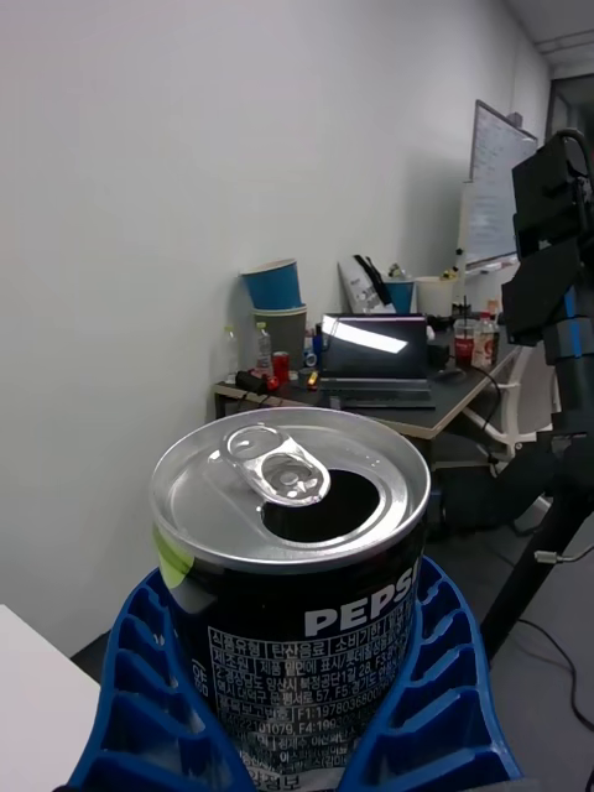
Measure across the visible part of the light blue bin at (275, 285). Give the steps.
Physical span ~ 18.0 cm
Opposite edges: (249, 290), (299, 282)
Span in pixels = sqrt((299 - 249)**2 + (290 - 282)**2) = 51 px
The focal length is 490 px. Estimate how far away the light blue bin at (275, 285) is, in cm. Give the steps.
Depth = focal length * physical span / span in pixels = 490 * 18.0 / 51 = 172.9 cm
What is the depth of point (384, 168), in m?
2.488
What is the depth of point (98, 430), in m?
1.375
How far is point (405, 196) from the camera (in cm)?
273.4
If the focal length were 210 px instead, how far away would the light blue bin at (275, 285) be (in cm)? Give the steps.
Depth = focal length * physical span / span in pixels = 210 * 18.0 / 51 = 74.1 cm
